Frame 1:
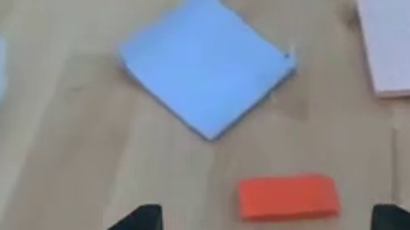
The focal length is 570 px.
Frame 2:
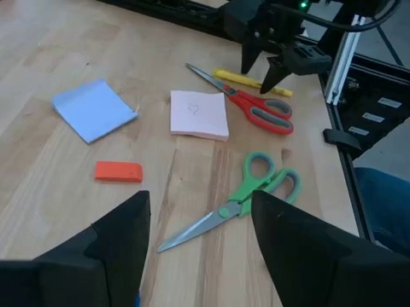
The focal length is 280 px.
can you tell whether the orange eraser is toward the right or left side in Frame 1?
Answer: right
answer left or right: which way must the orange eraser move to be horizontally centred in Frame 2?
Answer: right
